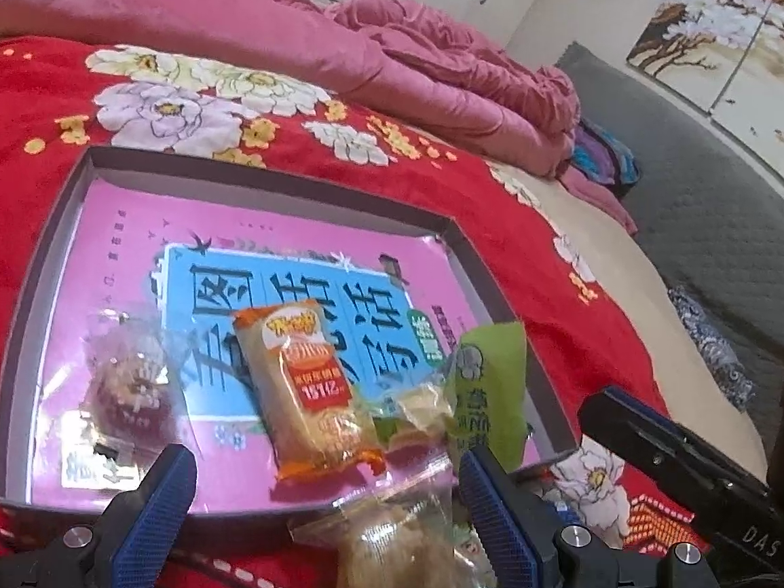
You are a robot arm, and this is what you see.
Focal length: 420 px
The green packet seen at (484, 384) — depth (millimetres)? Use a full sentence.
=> From the viewpoint of this photo, the green packet seen at (484, 384) is 194 mm away.
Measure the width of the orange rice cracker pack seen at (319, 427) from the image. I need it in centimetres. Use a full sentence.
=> The physical width of the orange rice cracker pack seen at (319, 427) comes out to 4.1 cm.
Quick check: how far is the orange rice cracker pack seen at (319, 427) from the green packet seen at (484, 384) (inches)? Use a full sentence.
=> The direct distance between the orange rice cracker pack seen at (319, 427) and the green packet seen at (484, 384) works out to 3.3 in.
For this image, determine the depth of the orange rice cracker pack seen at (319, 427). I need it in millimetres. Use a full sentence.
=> The orange rice cracker pack seen at (319, 427) is at a depth of 174 mm.
